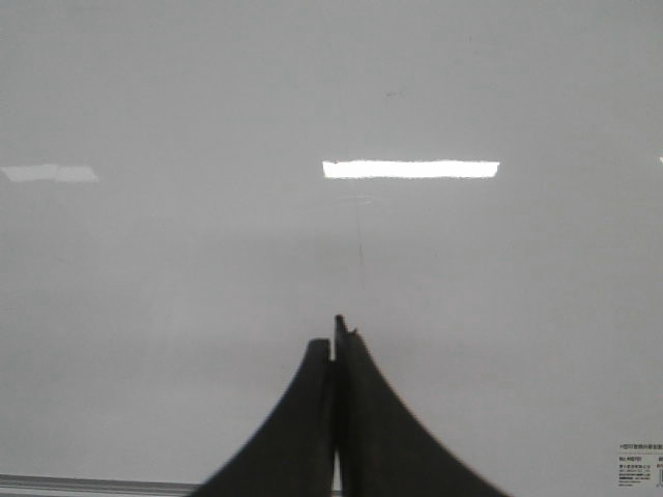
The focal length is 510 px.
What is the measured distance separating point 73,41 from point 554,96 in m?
0.29

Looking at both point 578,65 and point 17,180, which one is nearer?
point 578,65

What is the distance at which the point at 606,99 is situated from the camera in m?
0.30

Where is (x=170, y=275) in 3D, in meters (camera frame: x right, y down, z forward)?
(-0.100, 0.025, 0.322)

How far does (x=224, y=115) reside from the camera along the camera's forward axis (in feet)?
1.03

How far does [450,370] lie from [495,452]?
57mm

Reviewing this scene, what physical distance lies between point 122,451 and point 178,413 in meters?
0.05

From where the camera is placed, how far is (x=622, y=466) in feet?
1.01

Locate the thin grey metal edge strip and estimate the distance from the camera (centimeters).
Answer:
(62,481), 34.1 centimeters

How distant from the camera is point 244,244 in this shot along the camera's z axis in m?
0.32

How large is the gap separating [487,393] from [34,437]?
0.29 m

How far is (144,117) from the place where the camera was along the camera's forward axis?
31.8cm

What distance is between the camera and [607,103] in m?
0.30

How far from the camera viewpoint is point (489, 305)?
0.31 meters

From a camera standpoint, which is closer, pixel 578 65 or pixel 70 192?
pixel 578 65

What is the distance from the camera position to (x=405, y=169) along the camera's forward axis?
30.8 centimetres

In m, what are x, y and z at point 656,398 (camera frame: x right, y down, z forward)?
(0.195, 0.096, 0.306)

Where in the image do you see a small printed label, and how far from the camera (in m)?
(638, 464), 0.308 m
